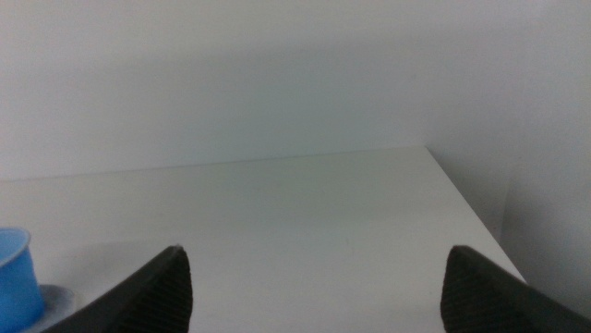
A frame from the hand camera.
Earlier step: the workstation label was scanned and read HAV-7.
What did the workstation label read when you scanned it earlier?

HAV-7

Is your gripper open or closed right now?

Open

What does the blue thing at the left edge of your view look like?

A cup or cup-like container

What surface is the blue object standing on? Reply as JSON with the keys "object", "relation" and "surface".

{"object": "blue object", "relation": "on", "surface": "pale grey tabletop"}

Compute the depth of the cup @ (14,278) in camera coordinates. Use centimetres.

34.2

